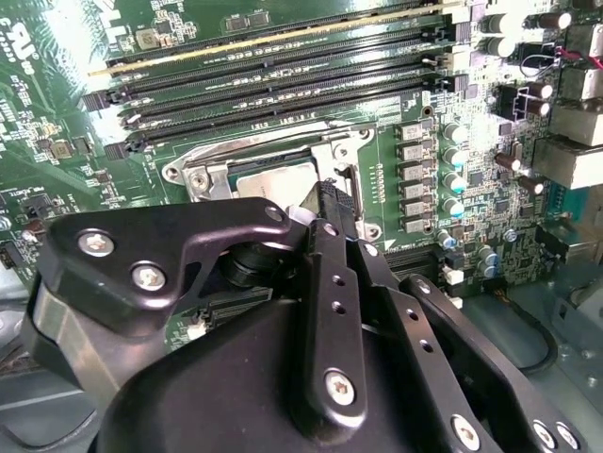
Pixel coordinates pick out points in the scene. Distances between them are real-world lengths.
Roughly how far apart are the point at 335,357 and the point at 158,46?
0.469 feet

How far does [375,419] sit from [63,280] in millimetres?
64

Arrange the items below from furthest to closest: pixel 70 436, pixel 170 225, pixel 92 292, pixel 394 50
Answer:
pixel 70 436 → pixel 394 50 → pixel 170 225 → pixel 92 292

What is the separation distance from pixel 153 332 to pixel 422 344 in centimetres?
6.0

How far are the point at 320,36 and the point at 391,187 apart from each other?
81mm

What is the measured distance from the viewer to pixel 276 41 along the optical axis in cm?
15.6

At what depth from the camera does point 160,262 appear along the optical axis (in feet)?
0.257

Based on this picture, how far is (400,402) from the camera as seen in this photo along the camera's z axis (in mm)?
77

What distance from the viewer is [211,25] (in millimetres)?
152

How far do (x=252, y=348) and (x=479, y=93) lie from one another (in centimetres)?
16.6

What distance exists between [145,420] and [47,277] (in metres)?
0.035

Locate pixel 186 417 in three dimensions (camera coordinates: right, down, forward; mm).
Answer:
(-18, 30, 57)

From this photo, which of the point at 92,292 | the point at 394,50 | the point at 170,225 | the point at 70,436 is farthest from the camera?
the point at 70,436

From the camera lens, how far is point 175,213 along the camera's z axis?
0.312ft

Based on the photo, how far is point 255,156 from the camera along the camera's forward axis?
0.579ft

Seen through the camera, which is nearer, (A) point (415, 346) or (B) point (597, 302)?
(A) point (415, 346)

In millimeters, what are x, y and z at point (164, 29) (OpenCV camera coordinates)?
(-55, -79, 150)

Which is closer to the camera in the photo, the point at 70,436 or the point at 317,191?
the point at 317,191

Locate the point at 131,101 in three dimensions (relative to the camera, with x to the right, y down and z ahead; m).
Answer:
(-0.071, -0.052, 0.157)

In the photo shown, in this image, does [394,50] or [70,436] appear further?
[70,436]

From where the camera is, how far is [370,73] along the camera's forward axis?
0.546 feet

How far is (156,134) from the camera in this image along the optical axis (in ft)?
0.543

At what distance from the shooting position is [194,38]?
15.3cm
